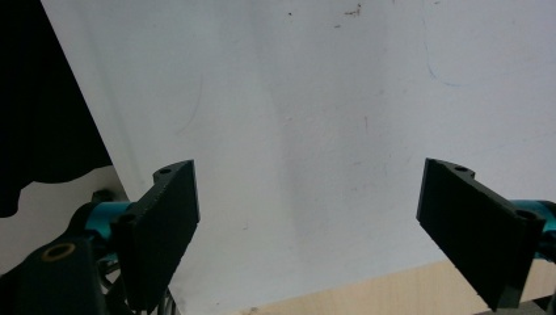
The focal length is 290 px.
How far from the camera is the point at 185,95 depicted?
0.25m

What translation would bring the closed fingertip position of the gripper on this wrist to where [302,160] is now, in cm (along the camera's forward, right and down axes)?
(16.2, 1.5, -0.3)

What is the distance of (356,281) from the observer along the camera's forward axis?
32.2cm

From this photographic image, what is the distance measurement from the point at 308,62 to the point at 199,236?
7.87 inches

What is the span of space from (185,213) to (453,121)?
274mm

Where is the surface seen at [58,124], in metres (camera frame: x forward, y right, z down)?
(0.352, -0.273, -0.041)

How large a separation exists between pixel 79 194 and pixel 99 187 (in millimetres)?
77

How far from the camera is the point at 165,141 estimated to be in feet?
0.85

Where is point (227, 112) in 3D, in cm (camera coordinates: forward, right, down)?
(25.5, -4.5, -4.0)

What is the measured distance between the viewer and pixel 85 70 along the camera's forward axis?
237mm

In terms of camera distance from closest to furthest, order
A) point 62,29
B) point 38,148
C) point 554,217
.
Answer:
point 554,217
point 62,29
point 38,148

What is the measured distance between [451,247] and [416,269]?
303mm

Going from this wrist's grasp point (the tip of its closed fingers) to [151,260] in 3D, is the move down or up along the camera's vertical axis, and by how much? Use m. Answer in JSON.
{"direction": "down", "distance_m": 0.019}

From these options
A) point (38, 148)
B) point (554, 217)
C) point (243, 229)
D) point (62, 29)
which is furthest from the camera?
point (38, 148)

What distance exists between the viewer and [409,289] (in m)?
0.35

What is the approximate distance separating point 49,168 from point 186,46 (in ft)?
1.01

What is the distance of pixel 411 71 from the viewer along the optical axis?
257 millimetres

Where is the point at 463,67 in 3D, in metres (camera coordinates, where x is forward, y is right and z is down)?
(0.260, 0.171, -0.082)

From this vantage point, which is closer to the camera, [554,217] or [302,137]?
[554,217]

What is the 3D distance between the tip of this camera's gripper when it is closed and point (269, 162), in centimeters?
16.1

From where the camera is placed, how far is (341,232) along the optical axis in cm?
30.2

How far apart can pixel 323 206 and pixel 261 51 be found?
0.524ft

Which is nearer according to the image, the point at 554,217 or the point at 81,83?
the point at 554,217

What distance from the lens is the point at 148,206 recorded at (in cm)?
7.2

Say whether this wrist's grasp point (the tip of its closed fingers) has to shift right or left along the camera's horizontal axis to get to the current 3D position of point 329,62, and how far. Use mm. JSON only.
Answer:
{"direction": "right", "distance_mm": 37}

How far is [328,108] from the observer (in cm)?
26.1

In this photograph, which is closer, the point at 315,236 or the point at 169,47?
the point at 169,47
